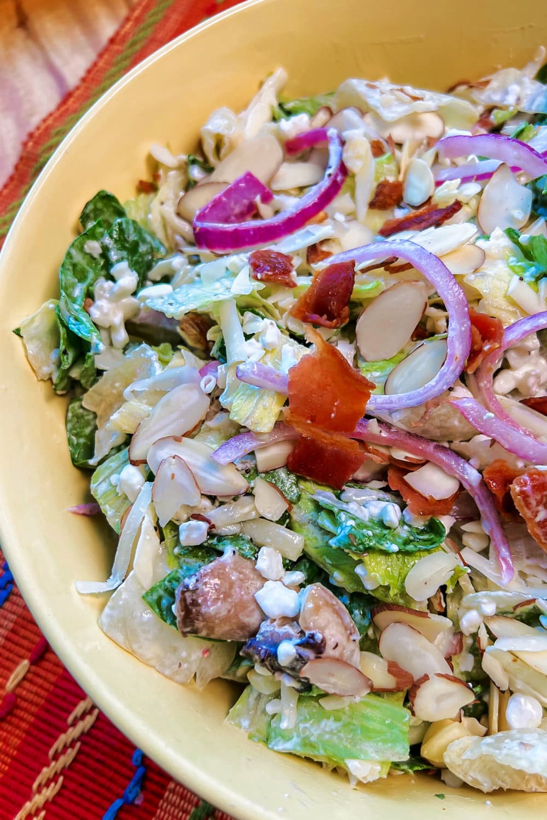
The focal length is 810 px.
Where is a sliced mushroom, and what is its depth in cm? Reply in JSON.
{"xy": [221, 600], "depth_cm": 15.2}
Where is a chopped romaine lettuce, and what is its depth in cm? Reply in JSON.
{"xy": [344, 731], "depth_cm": 15.4}
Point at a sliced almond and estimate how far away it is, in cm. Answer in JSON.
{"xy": [199, 466], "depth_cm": 16.6}
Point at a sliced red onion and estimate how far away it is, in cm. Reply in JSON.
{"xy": [453, 311], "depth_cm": 16.8}
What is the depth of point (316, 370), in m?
0.163
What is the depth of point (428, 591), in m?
0.161
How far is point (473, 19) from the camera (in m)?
0.216
